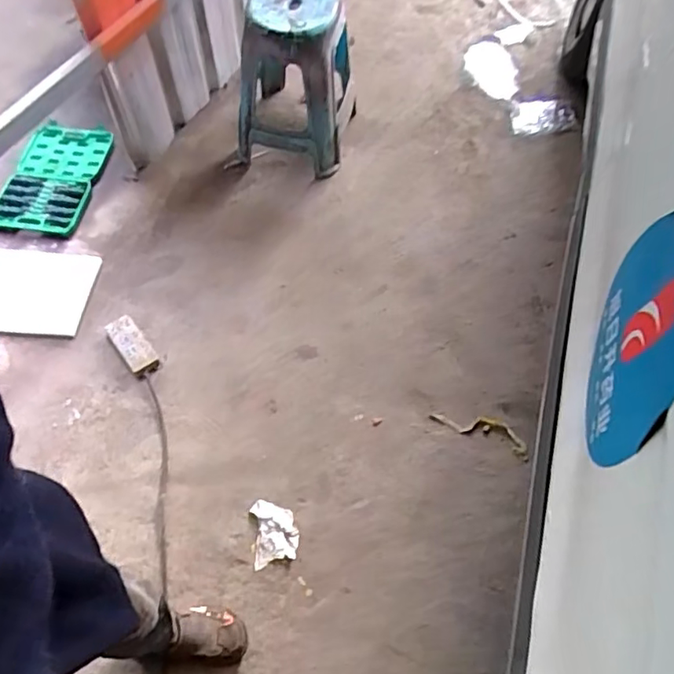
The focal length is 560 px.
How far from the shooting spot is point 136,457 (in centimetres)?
145.4

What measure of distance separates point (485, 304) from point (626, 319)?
0.917 metres

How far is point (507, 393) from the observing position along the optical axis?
1.568 meters

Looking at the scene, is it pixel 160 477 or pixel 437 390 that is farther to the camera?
pixel 437 390

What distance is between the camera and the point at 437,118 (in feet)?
7.439

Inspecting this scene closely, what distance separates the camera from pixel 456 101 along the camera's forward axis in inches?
92.22

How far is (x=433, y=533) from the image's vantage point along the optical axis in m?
1.363

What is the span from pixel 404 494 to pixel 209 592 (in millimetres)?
512

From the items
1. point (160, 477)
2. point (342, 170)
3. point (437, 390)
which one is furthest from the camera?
point (342, 170)

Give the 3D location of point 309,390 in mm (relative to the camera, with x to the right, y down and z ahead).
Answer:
(-78, 148, 1574)

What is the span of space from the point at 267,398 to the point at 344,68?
1.421m

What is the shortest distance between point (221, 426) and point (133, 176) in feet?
3.565

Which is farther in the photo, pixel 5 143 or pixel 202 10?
pixel 5 143

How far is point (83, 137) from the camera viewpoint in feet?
6.673

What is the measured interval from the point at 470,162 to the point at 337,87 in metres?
0.658

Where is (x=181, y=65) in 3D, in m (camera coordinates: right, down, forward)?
(-0.541, -0.947, 1.963)

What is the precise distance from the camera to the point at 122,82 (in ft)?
5.832

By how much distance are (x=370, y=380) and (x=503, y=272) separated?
1.974 ft

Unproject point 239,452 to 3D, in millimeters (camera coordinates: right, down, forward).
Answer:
(-238, 285, 1382)

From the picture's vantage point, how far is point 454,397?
1579mm

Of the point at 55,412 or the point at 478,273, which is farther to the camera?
the point at 478,273

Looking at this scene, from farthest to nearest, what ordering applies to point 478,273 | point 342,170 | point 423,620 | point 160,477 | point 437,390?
point 342,170 → point 478,273 → point 437,390 → point 160,477 → point 423,620

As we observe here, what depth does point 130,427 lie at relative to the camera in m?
1.499
